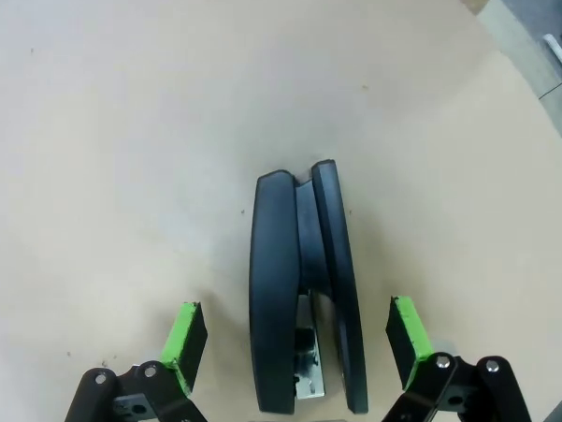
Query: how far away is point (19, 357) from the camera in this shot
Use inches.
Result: ~6.5 inches.
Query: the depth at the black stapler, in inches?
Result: ~5.4 inches.
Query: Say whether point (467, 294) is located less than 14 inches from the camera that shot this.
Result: Yes.
